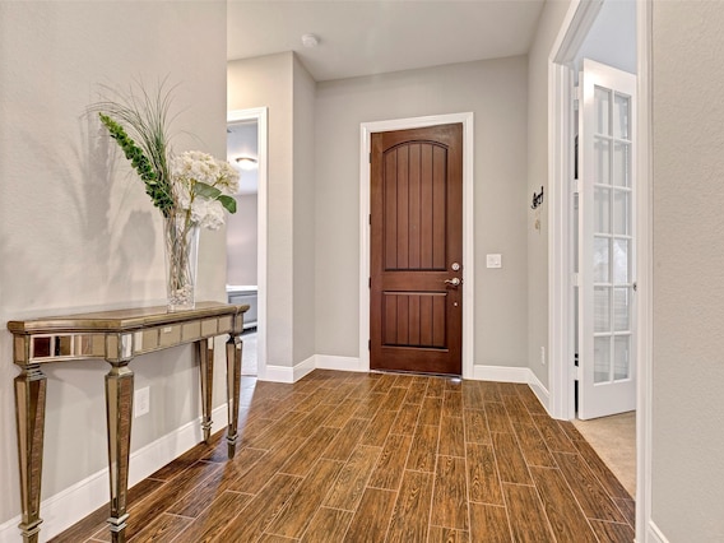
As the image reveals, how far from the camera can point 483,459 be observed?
6.72 ft

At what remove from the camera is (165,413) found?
6.53 ft

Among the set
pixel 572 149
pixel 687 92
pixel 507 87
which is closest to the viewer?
pixel 687 92

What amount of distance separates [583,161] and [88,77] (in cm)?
268

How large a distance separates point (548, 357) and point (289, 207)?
2.31 metres

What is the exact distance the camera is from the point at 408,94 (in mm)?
3779

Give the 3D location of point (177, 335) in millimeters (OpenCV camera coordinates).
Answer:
(-756, 264, 1640)

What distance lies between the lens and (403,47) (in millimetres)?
3406

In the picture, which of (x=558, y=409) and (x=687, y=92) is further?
(x=558, y=409)

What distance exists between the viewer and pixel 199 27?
7.33 feet

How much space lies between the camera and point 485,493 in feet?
5.67

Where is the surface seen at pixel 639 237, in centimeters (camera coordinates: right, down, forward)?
(93, -11, 137)

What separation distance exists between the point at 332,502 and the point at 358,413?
1069mm

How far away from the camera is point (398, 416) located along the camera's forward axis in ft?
8.76

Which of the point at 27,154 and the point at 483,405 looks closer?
the point at 27,154

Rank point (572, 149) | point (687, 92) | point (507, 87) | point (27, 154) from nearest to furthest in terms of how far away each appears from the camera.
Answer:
point (687, 92) → point (27, 154) → point (572, 149) → point (507, 87)

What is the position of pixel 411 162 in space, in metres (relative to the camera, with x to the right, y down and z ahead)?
(0.45, -1.01, 3.75)

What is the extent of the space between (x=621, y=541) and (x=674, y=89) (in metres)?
1.49

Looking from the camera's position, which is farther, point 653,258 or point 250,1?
point 250,1

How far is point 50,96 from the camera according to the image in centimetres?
143

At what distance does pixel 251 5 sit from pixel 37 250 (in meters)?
2.39

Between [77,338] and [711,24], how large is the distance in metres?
2.03

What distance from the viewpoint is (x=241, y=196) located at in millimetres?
8856
